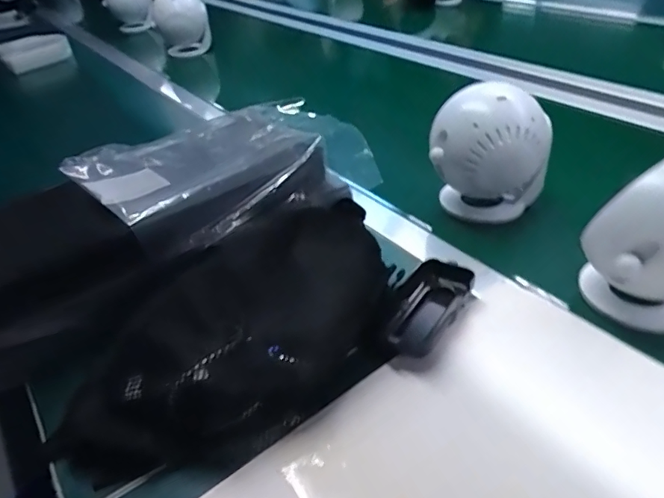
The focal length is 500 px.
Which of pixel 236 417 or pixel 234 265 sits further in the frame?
pixel 234 265

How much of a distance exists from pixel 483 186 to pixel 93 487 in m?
0.425

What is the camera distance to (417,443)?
1.121ft

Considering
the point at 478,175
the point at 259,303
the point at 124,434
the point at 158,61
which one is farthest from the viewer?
the point at 158,61

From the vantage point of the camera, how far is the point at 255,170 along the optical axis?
1.497 feet

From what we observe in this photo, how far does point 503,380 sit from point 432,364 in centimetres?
5.5

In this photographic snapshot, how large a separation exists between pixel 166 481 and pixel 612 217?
36.6cm

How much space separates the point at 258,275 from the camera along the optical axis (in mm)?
406

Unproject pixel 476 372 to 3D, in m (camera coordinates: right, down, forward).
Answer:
(0.112, 0.095, 0.385)

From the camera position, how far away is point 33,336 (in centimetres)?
39.2

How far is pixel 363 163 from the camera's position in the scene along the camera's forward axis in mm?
521

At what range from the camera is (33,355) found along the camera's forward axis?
401mm

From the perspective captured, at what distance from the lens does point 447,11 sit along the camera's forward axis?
4.277 feet

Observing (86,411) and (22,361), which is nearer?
(86,411)

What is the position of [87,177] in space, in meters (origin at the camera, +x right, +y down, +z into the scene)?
(-0.221, -0.064, 0.460)

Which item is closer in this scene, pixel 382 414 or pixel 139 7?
pixel 382 414

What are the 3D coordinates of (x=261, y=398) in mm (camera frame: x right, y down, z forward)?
(-50, 105, 349)

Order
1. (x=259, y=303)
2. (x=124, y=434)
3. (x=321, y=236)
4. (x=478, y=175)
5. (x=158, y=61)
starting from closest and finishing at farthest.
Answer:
(x=124, y=434), (x=259, y=303), (x=321, y=236), (x=478, y=175), (x=158, y=61)

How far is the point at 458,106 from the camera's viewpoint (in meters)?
0.510

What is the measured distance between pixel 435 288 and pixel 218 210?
204 millimetres

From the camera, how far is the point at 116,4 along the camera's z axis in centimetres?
137.6

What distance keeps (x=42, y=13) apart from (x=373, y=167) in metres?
1.757
